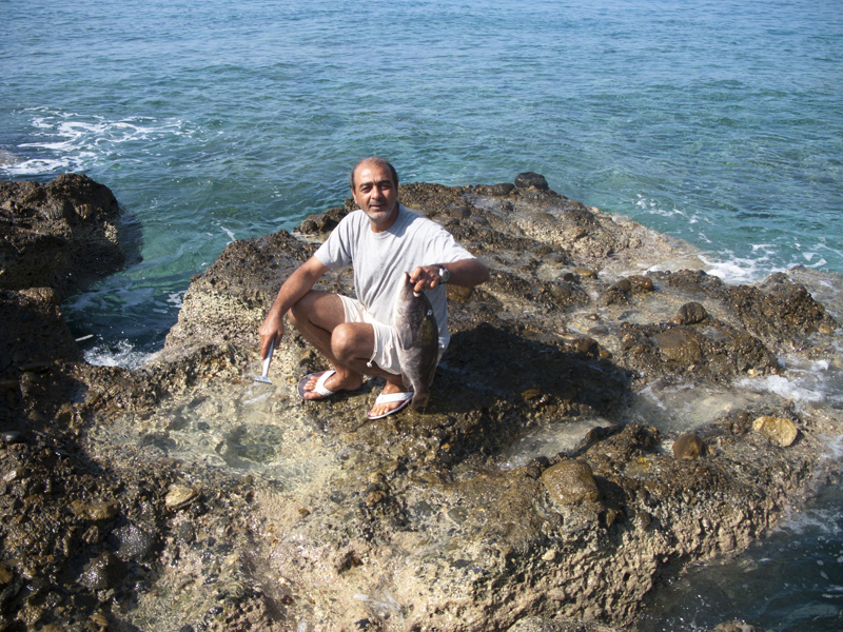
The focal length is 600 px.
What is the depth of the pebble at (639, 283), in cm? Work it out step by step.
Edge pixels: (630, 284), (653, 284)
Real span ≈ 24.0 cm
Apparent span = 653 - 630 = 23 px
Depth = focal length * real span / apparent span = 600 * 24.0 / 23 = 626.1 cm
